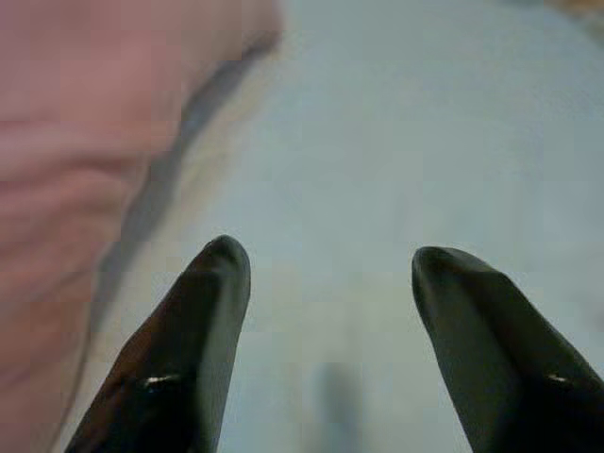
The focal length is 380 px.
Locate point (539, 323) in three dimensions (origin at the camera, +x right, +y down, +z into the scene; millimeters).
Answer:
(41, 17, 66)

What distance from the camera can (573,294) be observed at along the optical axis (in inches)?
8.17

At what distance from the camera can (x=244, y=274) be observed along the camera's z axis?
0.330ft

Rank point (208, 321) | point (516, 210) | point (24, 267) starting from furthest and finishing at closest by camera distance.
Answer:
point (516, 210) > point (24, 267) > point (208, 321)

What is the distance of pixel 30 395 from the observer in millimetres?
120

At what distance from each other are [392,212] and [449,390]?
0.466ft

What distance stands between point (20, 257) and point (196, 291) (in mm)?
72

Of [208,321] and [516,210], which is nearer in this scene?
[208,321]

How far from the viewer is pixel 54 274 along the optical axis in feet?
0.395

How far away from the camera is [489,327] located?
67 mm

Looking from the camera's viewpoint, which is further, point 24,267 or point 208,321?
point 24,267

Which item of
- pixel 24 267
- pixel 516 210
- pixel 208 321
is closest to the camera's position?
pixel 208 321

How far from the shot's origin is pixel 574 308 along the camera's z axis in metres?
0.202

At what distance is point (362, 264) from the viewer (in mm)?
190

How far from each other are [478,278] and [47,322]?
127 millimetres

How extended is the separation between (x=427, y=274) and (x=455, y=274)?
0.011 m

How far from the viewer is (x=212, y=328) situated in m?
0.068

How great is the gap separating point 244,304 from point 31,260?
6.6 centimetres

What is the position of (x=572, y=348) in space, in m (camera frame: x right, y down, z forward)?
(0.045, 0.021, 0.063)

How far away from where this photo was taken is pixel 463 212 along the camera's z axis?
0.230 m

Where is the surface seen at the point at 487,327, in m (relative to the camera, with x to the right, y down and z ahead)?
(0.033, 0.019, 0.067)

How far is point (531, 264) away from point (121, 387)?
222 mm
